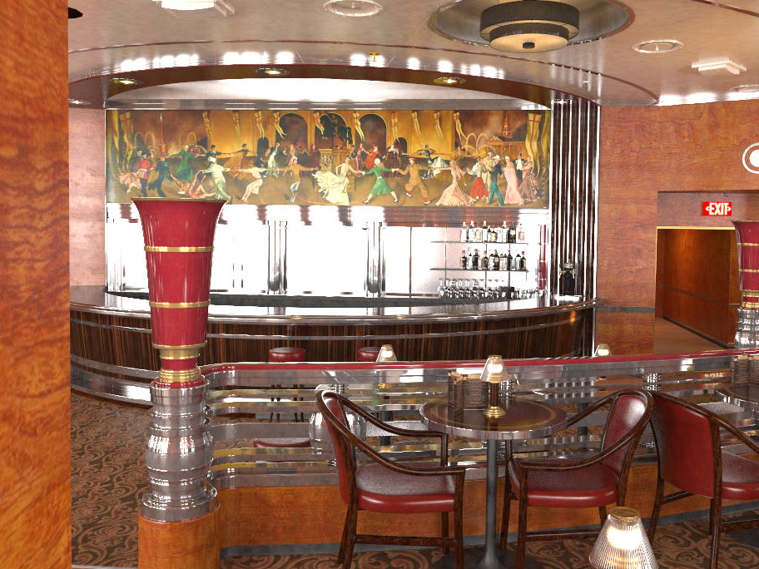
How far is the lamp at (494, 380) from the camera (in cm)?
318.1
